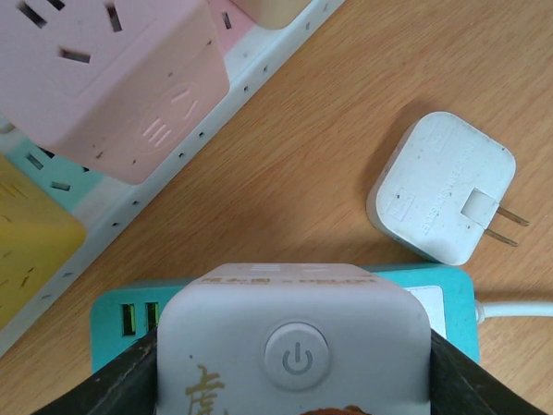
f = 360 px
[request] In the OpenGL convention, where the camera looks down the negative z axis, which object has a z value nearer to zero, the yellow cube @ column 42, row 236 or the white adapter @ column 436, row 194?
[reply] the yellow cube
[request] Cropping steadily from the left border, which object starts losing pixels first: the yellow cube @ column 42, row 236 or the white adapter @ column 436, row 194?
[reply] the yellow cube
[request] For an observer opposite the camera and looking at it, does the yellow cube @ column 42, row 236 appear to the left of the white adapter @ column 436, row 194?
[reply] no
